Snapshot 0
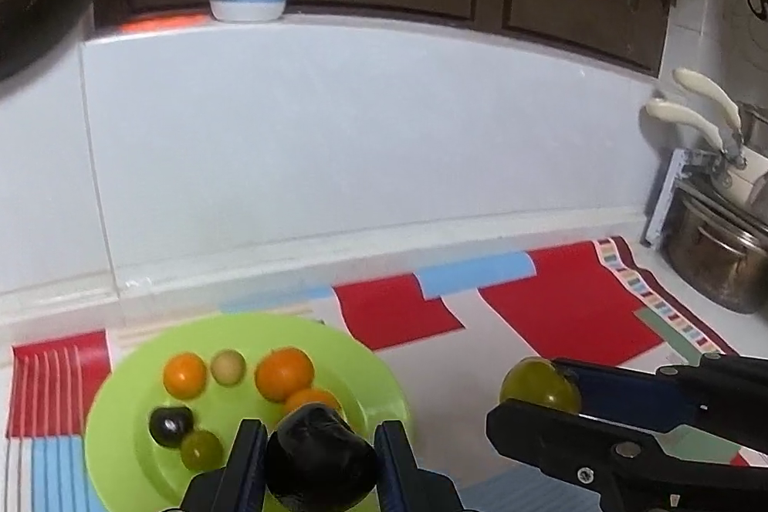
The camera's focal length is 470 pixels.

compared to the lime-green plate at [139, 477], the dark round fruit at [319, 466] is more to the right in this shot.
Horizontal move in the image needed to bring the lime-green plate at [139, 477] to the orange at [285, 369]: right.
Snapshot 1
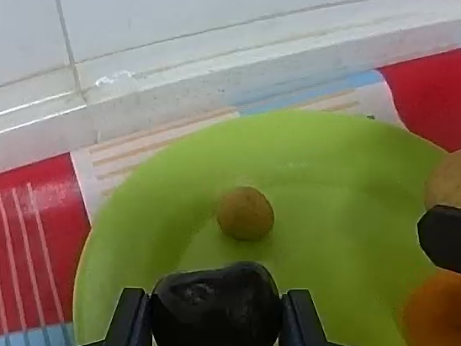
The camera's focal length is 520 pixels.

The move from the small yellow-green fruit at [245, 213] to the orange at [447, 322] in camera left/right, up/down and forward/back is 8 centimeters right, 4 centimeters down and 6 centimeters back.
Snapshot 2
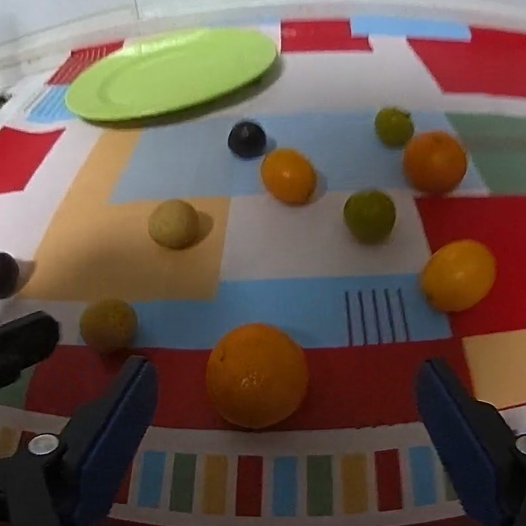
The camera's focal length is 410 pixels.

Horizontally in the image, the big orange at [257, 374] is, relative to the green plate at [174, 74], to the right.
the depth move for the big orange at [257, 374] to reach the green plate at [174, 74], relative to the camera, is farther
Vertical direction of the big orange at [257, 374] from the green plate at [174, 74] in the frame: down
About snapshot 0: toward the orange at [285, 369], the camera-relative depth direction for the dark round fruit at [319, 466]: farther
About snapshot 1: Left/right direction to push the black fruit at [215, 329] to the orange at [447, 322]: right.
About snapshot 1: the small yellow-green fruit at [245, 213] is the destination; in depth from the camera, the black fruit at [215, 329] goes farther
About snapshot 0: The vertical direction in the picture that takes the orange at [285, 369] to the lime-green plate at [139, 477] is down.
